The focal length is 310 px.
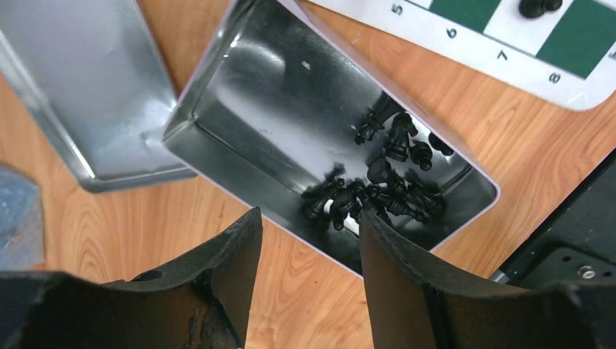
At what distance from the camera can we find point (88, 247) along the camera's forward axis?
0.32 metres

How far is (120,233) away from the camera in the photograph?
12.10 inches

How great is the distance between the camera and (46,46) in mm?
221

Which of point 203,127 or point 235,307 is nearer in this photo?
point 235,307

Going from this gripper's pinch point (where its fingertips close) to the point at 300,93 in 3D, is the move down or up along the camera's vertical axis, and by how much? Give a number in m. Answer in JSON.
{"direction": "up", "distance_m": 0.076}

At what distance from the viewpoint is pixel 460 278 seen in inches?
2.85

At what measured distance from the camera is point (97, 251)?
1.060 ft

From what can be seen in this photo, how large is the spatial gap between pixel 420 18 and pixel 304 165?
12.8cm

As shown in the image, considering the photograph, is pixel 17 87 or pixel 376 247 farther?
pixel 17 87

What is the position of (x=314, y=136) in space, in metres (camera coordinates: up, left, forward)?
(0.031, 0.000, 0.236)

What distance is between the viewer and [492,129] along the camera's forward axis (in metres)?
0.22

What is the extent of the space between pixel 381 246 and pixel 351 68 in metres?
0.14

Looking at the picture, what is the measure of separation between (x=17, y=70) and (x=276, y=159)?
20.0 cm

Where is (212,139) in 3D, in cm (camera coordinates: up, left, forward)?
(2.9, 7.7, 24.0)

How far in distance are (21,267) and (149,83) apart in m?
0.24

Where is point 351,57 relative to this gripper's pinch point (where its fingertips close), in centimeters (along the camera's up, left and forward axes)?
(8.0, -2.1, 1.3)

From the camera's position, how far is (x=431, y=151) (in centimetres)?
22.5

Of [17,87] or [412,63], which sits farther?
[17,87]

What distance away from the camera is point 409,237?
9.70 inches

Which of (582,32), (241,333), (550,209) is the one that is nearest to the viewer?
(241,333)

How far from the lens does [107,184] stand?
0.27 m

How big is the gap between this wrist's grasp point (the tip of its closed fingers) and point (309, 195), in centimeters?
11.2

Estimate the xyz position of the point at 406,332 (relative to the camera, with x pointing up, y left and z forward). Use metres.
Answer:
(-0.038, -0.022, 0.076)

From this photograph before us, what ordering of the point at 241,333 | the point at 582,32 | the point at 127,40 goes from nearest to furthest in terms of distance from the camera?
the point at 241,333, the point at 582,32, the point at 127,40

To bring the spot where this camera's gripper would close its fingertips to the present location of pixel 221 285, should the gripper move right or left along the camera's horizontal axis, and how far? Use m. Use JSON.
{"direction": "left", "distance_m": 0.022}

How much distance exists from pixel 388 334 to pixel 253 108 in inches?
7.09

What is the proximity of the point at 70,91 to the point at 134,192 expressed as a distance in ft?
0.30
